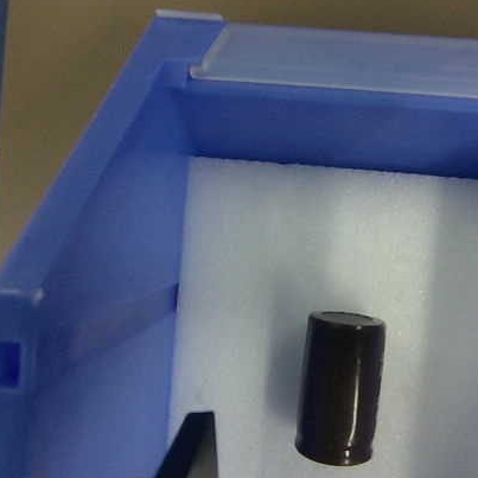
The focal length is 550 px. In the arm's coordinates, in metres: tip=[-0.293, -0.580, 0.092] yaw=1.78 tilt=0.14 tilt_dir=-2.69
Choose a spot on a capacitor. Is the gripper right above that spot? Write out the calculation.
Capacitor: at (343, 387)
Going straight down, the gripper lands at: (356, 397)
Error right in the picture ≈ -0.004 m
Error up in the picture ≈ 0.003 m
Picture right, in the arm's axes = (cos(yaw), sin(yaw)) = (cos(1.78), sin(1.78)) = (-0.208, 0.978)
Picture up, in the arm's axes = (-sin(yaw), cos(yaw)) = (-0.978, -0.208)
Move = error right × picture right + error up × picture up = -0.004 × (-0.208, 0.978) + 0.003 × (-0.978, -0.208) = (-0.002, -0.005) m
Target = tip + move = (-0.293, -0.580) + (-0.002, -0.005) = (-0.295, -0.585) m
Length of the move = √((-0.002)² + (-0.005)²) = 0.005 m
Lined up (within 0.02 m)? 0.005 < 0.02, so yes
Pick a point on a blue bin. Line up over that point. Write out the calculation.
Blue bin: at (80, 297)
Going straight down, the gripper lands at: (356, 397)
Error right in the picture ≈ -0.075 m
Error up in the picture ≈ 0.040 m
Picture right, in the arm's axes = (cos(yaw), sin(yaw)) = (cos(1.78), sin(1.78)) = (-0.208, 0.978)
Picture up, in the arm's axes = (-sin(yaw), cos(yaw)) = (-0.978, -0.208)
Move = error right × picture right + error up × picture up = -0.075 × (-0.208, 0.978) + 0.040 × (-0.978, -0.208) = (-0.024, -0.082) m
Target = tip + move = (-0.293, -0.580) + (-0.024, -0.082) = (-0.317, -0.662) m
Length of the move = √((-0.024)² + (-0.082)²) = 0.085 m
Already lined up (within 0.02 m)? 0.085 ≥ 0.02, so no
